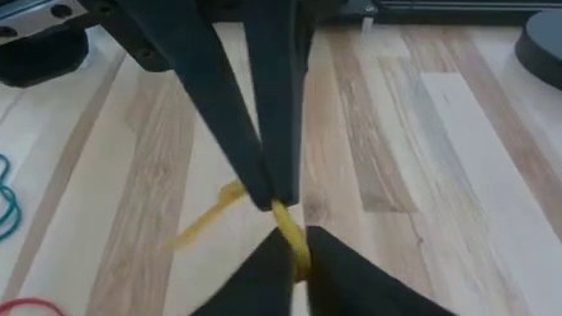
Q: how far away is pixel (270, 122) from the camera in this shot
A: 9.9 centimetres.
Q: how far away is pixel (23, 171) from the camera in this shot
A: 31.0 centimetres.
Q: how far away is pixel (433, 194) from the camera in this shot
A: 31.6 centimetres.
Q: how far away is pixel (402, 251) from the camera in this shot
A: 27.7 centimetres.
Q: how far away is pixel (345, 119) from the camera in this shot
A: 37.6 centimetres.
